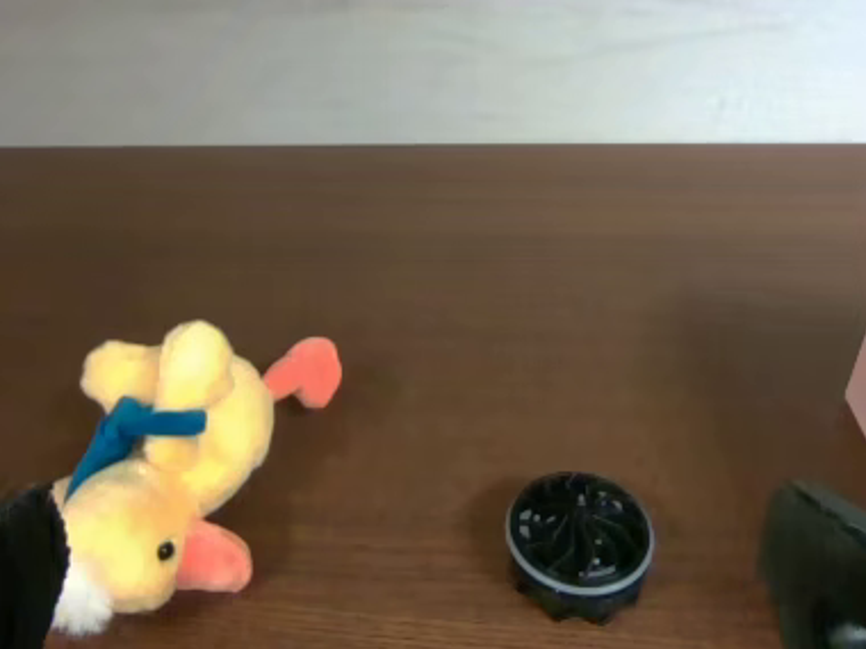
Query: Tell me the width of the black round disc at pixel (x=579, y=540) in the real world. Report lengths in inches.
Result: 2.0 inches
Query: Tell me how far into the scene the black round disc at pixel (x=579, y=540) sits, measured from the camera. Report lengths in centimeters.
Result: 26.2 centimeters
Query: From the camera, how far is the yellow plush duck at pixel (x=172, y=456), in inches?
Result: 10.6 inches
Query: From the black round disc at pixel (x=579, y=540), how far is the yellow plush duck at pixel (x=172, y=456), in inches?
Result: 5.9 inches
